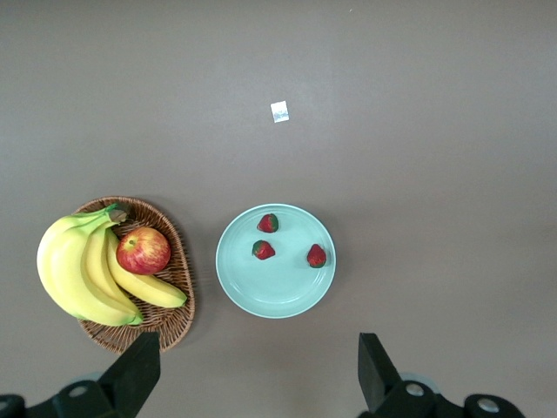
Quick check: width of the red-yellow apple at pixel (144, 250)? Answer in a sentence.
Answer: I'd estimate 7.6 cm.
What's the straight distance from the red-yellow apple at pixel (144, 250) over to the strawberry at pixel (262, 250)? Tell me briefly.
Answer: Roughly 18.0 cm.
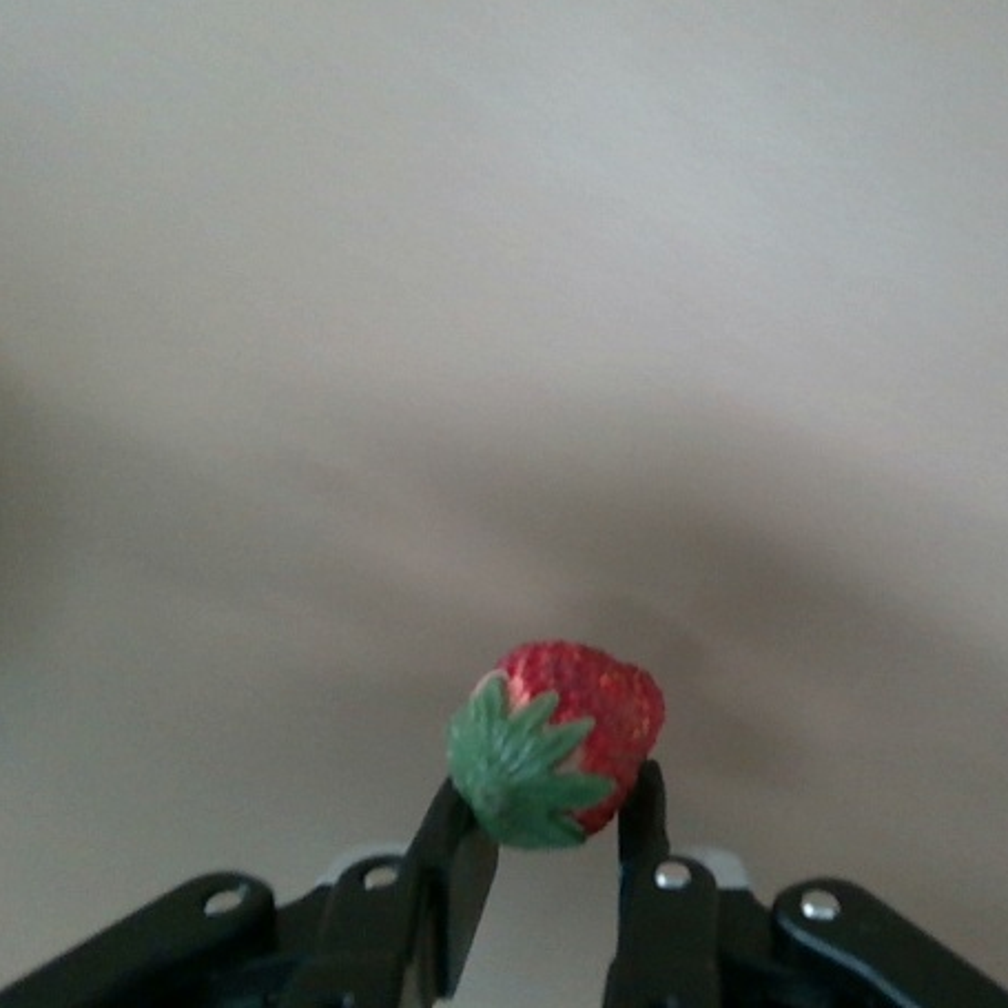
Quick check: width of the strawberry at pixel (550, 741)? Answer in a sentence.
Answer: I'd estimate 3.1 cm.
